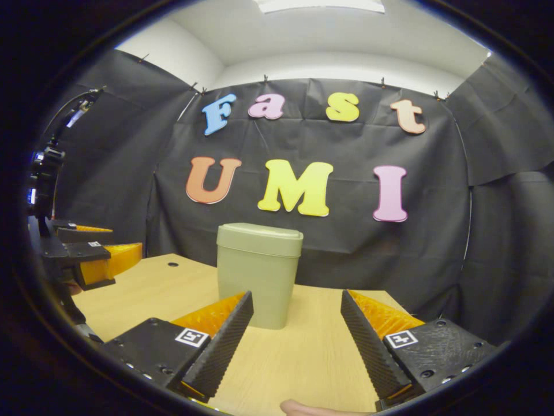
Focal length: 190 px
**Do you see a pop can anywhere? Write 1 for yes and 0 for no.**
0

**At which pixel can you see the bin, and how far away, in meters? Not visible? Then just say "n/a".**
(258, 277), 0.387 m

